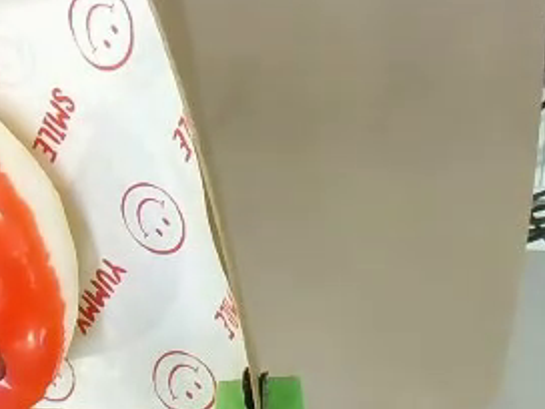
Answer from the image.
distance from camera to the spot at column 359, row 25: 41 cm.
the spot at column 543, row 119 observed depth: 54 cm.
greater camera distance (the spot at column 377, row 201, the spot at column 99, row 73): The spot at column 377, row 201.
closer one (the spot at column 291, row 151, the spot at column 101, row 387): The spot at column 101, row 387.
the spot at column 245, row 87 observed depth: 43 cm.
